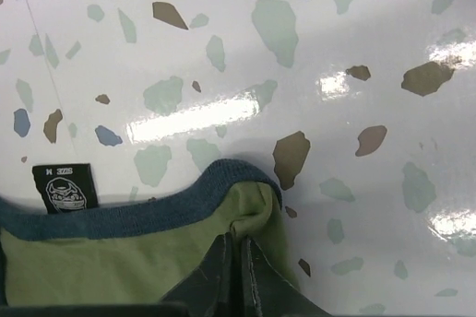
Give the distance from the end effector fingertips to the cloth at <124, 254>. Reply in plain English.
The gap between the jaw tips and the cloth at <124, 254> is about 7.3 centimetres.
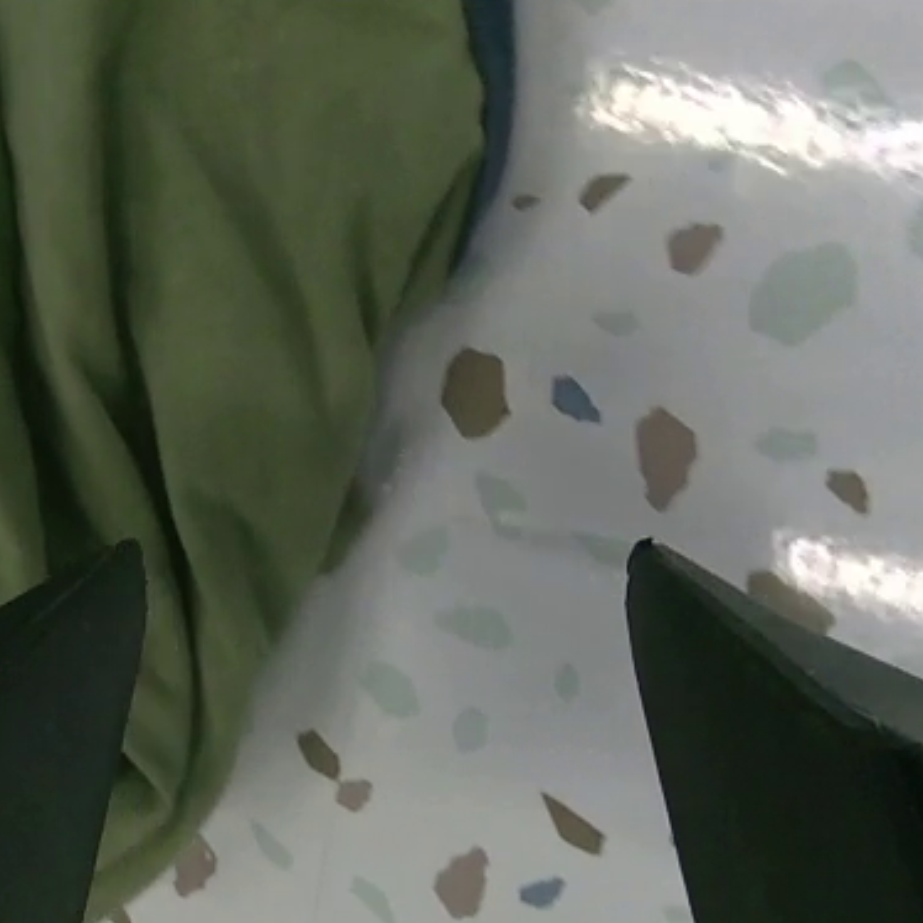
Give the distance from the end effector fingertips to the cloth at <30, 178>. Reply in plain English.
The gap between the jaw tips and the cloth at <30, 178> is about 8.9 centimetres.
